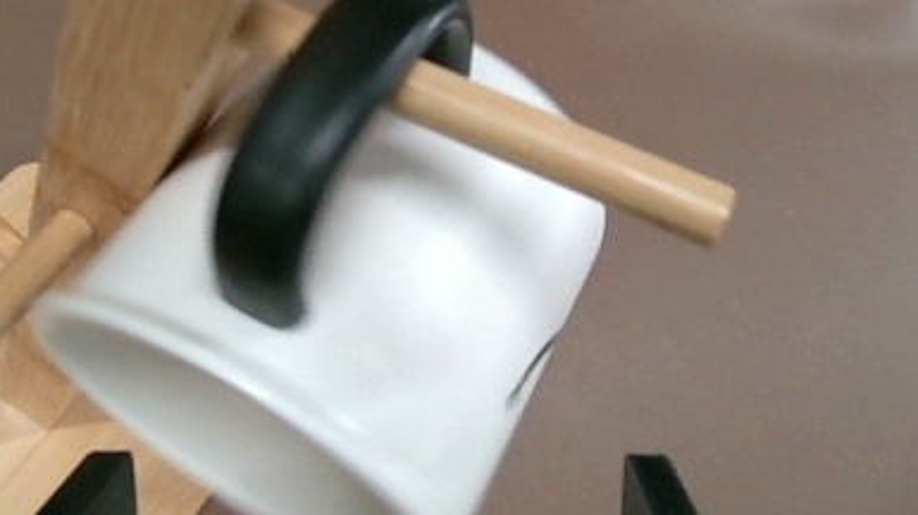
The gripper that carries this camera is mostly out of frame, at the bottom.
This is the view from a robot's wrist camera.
Looking through the wrist camera, do I go up or down to face the mug near column 344, row 346 head-on? Reply in plain English.
Should be up.

How would the gripper need to translate, in its own coordinates, for its tips to touch the peg near column 585, row 158, in cm? Reply in plain English.
It needs 3.2 cm right, 6.5 cm up and 2.2 cm back.

Determine the left-right offset of the mug near column 344, row 346 from the fingertips. Give it in cm. Reply in plain English.
Close to 0.5 cm left.

